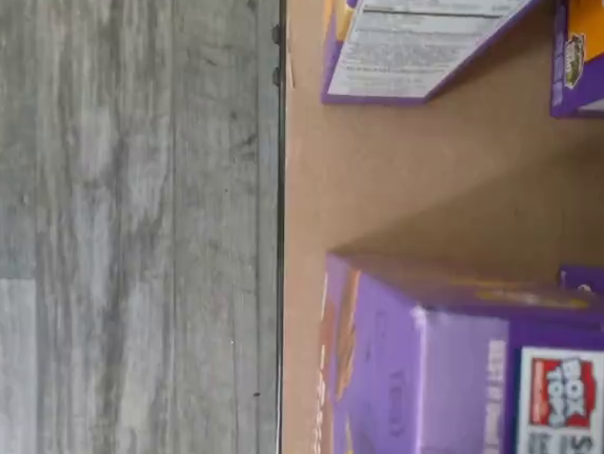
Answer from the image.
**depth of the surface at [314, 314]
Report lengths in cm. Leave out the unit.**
29.4

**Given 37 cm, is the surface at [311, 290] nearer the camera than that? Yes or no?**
Yes

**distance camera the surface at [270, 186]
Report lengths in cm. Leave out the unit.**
36.2

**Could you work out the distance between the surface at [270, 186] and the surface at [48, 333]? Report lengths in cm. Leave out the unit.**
14.9

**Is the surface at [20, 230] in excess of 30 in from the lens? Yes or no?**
No

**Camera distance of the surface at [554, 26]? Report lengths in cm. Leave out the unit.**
29.0

